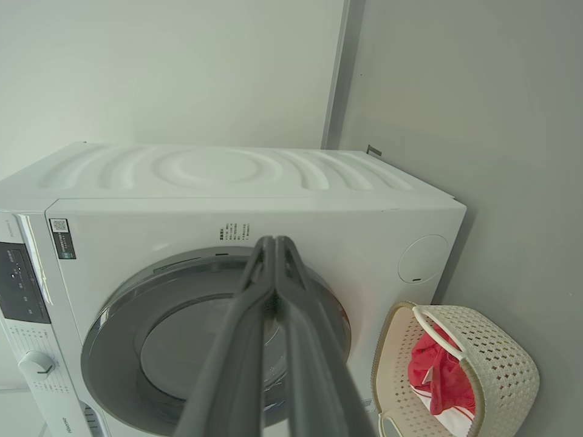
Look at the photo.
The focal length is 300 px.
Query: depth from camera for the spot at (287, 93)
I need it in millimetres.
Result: 798 mm, roughly.
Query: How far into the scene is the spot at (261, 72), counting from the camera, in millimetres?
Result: Close to 758 mm.
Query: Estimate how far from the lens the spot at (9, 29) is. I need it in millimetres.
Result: The depth is 578 mm.
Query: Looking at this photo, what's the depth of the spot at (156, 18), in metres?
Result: It's about 0.651 m away.
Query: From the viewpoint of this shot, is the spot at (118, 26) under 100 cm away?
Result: yes
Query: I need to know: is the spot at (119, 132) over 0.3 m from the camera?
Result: yes
